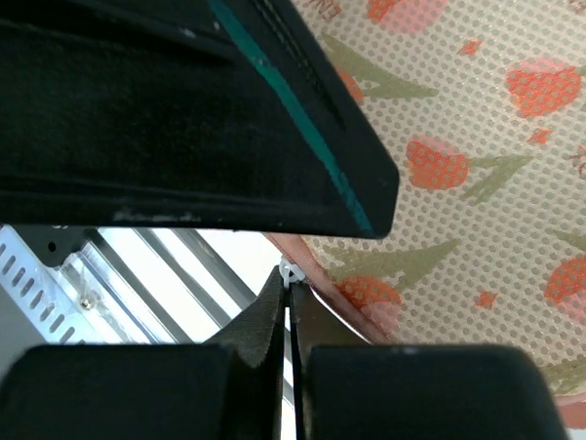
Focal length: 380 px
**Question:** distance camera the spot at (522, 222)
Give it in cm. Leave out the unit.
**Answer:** 11.5

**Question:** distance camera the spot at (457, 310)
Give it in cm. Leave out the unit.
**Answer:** 11.3

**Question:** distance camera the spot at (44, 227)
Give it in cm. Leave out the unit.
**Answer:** 24.1

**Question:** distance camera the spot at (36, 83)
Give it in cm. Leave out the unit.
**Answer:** 4.2

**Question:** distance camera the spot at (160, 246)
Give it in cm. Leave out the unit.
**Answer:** 22.8

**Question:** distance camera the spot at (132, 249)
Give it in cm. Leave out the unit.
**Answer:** 23.4

